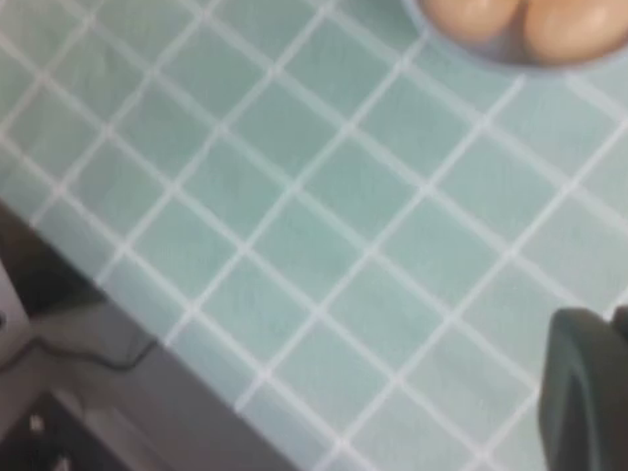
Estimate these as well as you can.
**Question:** If I'm looking through this camera, how far away is the point at (182, 435)?
**Answer:** 39.0 cm

**Question:** If I'm looking through this camera, how far away is the point at (445, 356)?
**Answer:** 36.3 cm

**Question:** If I'm looking through this camera, how far away is the point at (222, 154)?
**Answer:** 39.3 cm

